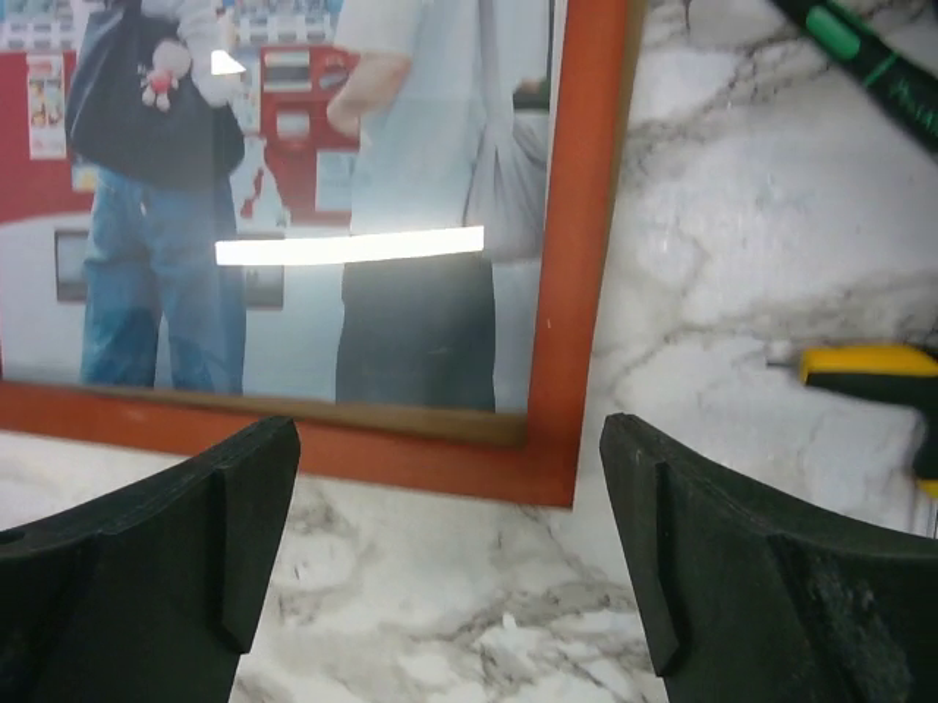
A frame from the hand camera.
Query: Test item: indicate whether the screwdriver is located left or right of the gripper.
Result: Looks like right.
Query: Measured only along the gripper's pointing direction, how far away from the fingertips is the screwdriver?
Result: 0.040m in the pointing direction.
